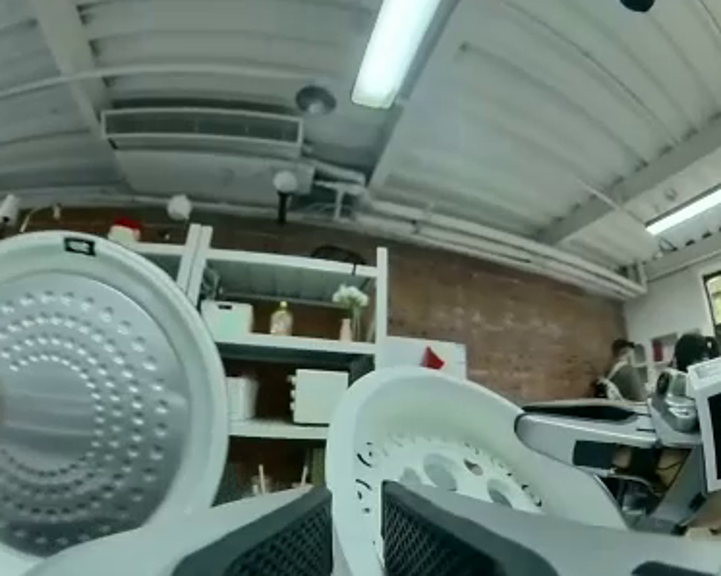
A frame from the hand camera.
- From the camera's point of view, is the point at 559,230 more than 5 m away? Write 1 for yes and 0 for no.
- 0
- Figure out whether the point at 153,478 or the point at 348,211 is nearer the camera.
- the point at 153,478
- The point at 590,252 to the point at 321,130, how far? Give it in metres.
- 3.24 m
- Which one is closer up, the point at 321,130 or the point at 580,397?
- the point at 321,130
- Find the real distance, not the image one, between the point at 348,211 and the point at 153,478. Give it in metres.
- 2.16 m
